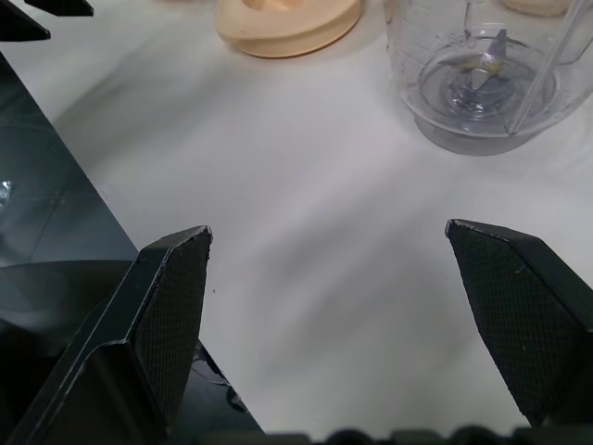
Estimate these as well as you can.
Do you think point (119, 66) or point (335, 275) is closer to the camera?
It's point (335, 275).
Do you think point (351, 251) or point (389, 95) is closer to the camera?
It's point (351, 251).
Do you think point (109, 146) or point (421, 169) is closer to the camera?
It's point (421, 169).
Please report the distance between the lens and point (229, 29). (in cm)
Close to 29.5 cm.
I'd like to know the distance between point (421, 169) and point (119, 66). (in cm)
It comes to 28.4 cm.
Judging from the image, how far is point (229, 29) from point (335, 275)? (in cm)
Just about 22.8 cm.
